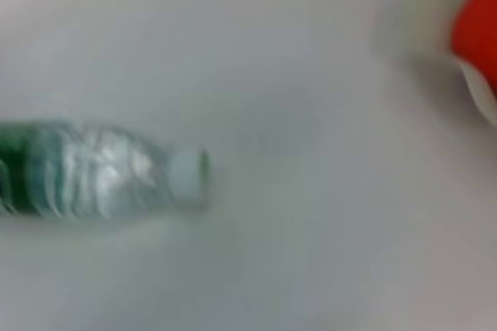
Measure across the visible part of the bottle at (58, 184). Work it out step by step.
Real size: about 6.1 cm
Endpoints: (56, 220), (63, 119)
Size in the image = sqrt((63 - 56)^2 + (220 - 119)^2) = 101 px
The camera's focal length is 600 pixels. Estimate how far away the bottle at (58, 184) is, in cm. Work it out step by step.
Depth = focal length * real size / size in the image = 600 * 6.1 / 101 = 36.2 cm
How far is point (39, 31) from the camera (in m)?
0.483
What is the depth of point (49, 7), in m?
0.494
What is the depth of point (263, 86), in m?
0.404
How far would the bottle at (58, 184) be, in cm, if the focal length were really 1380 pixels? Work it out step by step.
Depth = focal length * real size / size in the image = 1380 * 6.1 / 101 = 83.3 cm
